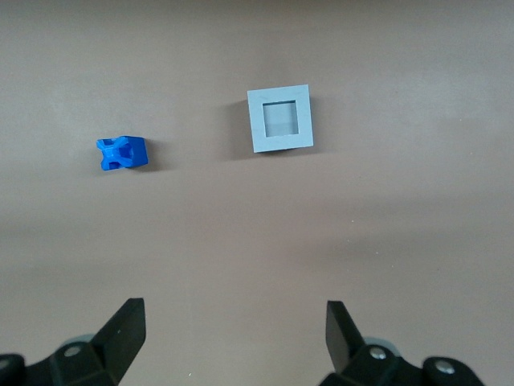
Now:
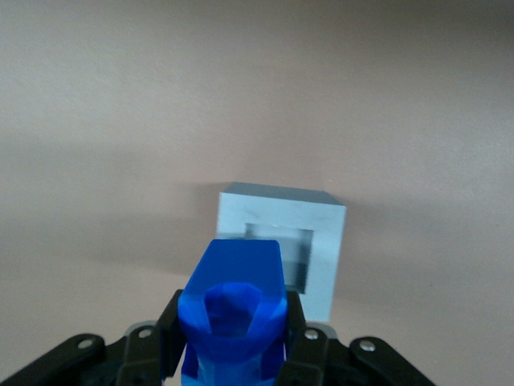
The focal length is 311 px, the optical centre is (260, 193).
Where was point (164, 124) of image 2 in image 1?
[203, 75]
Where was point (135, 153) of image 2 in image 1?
[190, 95]
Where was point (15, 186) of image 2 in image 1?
[127, 131]
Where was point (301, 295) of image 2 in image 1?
[297, 134]
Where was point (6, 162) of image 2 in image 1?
[120, 118]
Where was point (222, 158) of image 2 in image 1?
[238, 87]
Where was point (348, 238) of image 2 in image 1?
[318, 116]
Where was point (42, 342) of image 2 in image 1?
[159, 220]
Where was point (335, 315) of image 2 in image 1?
[322, 163]
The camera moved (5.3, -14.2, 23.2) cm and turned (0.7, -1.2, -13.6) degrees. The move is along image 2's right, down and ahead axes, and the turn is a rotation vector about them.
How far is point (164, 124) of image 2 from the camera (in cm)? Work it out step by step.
Match in image 1: (203, 75)
Lens distortion: small
Without the rotation = (203, 75) rotated by (-0.7, 1.2, 13.6) degrees = (239, 70)
Disparity in x = 239 − 164 = 75 px
Pixels from centre = 239 − 260 = -21 px
Depth = (focal length × move right − pixels from centre × move ahead) ÷ disparity = (311 × 5.3 − (-21) × 23.2) ÷ 75 = (1648.3 − (-487.2)) ÷ 75 = 2135.5 ÷ 75 = 28.5 cm
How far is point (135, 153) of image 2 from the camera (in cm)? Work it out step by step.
Match in image 1: (190, 95)
Lens distortion: small
Without the rotation = (190, 95) rotated by (-0.7, 1.2, 13.6) degrees = (221, 87)
Disparity in x = 221 − 135 = 86 px
Pixels from centre = 221 − 260 = -39 px
Depth = (focal length × move right − pixels from centre × move ahead) ÷ disparity = (311 × 5.3 − (-39) × 23.2) ÷ 86 = (1648.3 − (-904.8)) ÷ 86 = 2553.1 ÷ 86 = 29.7 cm
